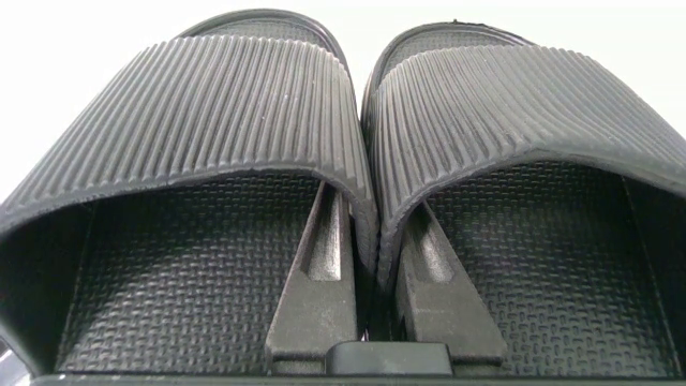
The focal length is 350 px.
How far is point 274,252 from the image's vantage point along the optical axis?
0.10m

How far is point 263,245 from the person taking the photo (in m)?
0.10

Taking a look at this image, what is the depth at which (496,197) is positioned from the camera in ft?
0.39

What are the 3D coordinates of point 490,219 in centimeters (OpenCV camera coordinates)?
(4.9, 0.9, 11.5)

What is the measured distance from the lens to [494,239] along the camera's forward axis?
110 millimetres

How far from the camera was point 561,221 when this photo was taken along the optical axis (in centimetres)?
11.6

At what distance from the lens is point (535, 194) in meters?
0.12

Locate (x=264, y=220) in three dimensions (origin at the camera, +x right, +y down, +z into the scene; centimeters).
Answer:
(-2.4, 0.9, 10.9)

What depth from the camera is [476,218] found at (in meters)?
0.11

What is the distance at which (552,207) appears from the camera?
0.12m
